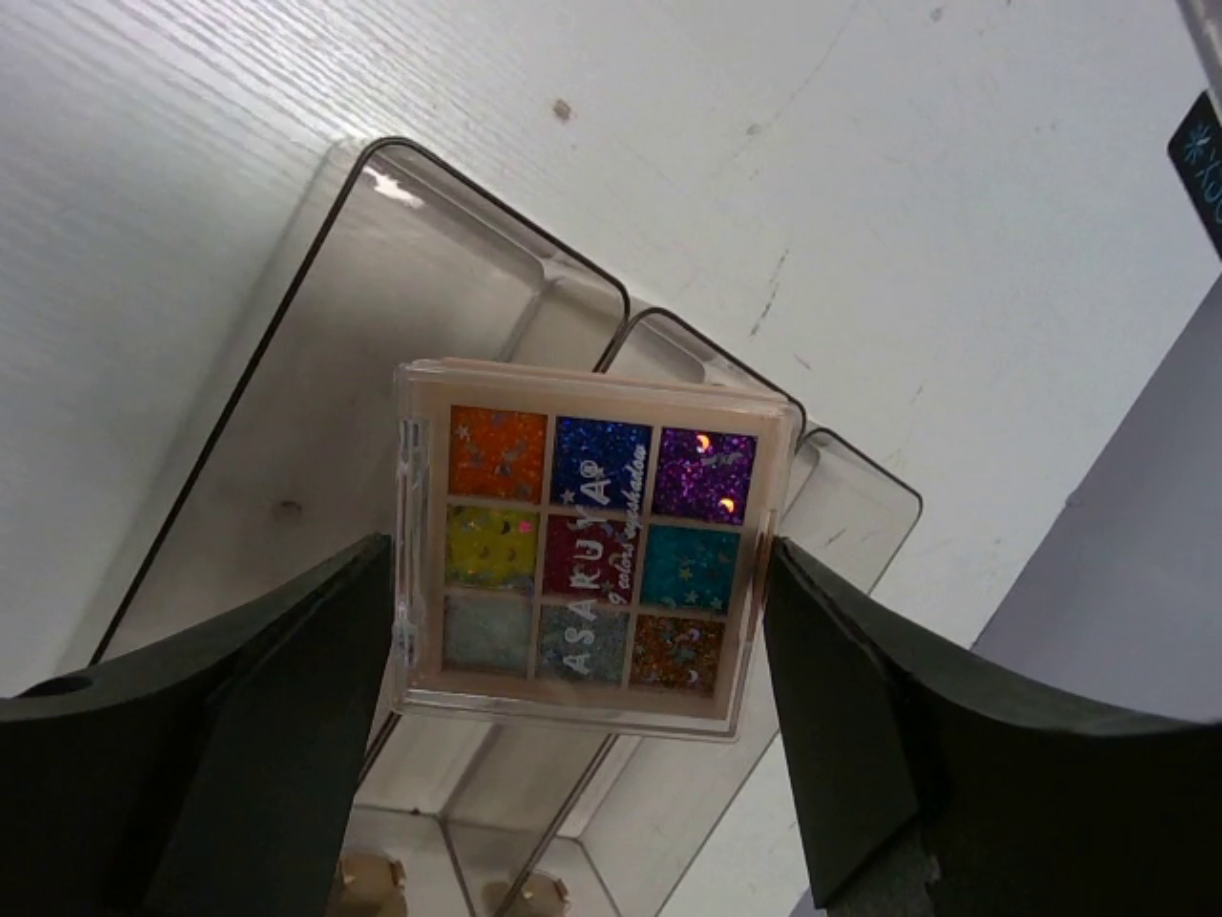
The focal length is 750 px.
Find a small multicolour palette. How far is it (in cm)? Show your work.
Location: (587, 526)
Opposite edges: (400, 529), (761, 568)
Size in pixels = √((761 − 400)² + (568 − 529)²) = 363 px
Physical size ≈ 6.6 cm
Depth = focal length × physical size ÷ size in pixels = 750 × 6.6 ÷ 363 = 13.6 cm
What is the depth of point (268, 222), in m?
0.209
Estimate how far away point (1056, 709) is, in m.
0.068
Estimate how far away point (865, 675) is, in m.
0.089
